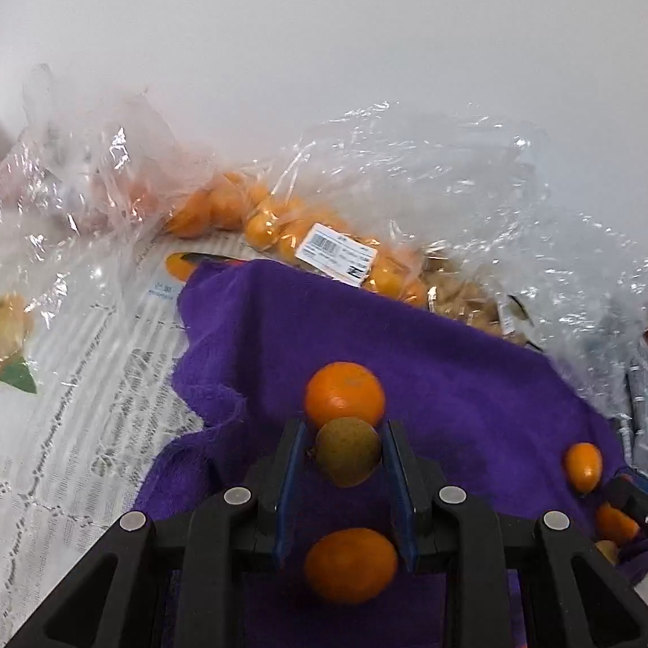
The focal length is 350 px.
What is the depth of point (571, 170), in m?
0.342
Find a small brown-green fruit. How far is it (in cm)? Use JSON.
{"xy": [347, 450], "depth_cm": 11.4}
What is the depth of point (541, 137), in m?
0.218
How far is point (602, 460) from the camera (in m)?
0.232
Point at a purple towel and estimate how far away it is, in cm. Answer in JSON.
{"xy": [440, 366], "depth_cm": 25.2}
